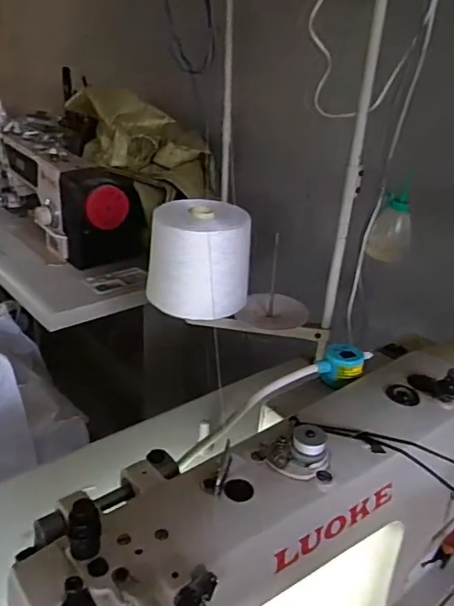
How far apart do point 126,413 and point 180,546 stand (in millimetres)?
1646

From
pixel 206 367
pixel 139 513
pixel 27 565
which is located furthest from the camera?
pixel 206 367

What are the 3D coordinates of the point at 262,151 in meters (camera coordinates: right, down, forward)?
(0.094, -0.399, 1.425)

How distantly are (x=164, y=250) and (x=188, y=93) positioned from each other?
1.981 ft

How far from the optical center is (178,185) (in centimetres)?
120.5

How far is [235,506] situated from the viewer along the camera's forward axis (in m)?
0.375

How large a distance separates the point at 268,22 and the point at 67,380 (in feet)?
4.771

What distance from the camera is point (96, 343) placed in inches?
77.86

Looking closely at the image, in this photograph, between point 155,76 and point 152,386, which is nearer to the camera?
point 155,76

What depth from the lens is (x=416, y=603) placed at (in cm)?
61.0

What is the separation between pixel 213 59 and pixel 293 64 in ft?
0.760

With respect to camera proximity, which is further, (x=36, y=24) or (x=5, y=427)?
(x=36, y=24)

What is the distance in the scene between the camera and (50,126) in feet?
6.832

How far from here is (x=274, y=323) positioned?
36.90 inches

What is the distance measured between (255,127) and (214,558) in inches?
51.31

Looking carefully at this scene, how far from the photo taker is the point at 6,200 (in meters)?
1.651

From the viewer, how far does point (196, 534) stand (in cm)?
34.9

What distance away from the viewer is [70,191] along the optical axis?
121.1 centimetres

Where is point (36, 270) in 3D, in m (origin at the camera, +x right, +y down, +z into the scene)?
(-0.457, -0.077, 1.296)

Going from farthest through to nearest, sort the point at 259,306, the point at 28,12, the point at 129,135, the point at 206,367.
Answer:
the point at 28,12 → the point at 206,367 → the point at 129,135 → the point at 259,306

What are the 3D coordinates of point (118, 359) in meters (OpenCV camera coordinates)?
(-0.376, 0.197, 1.890)

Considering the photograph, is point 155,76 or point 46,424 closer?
point 46,424

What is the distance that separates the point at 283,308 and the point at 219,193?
470 millimetres
